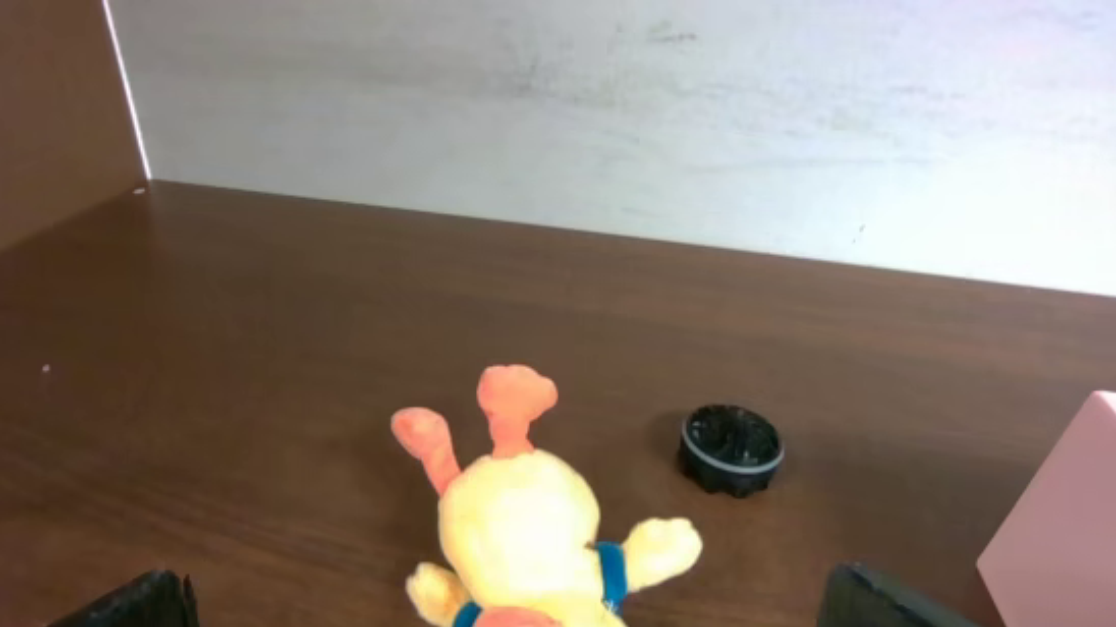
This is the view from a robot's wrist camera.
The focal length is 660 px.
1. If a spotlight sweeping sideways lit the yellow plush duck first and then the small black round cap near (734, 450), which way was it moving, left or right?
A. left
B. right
B. right
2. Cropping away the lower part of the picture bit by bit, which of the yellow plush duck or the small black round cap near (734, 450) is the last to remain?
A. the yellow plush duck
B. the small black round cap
B. the small black round cap
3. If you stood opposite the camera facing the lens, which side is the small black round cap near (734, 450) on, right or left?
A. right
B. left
B. left
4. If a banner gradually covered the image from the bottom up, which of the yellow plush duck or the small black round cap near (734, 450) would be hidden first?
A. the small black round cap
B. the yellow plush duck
B. the yellow plush duck
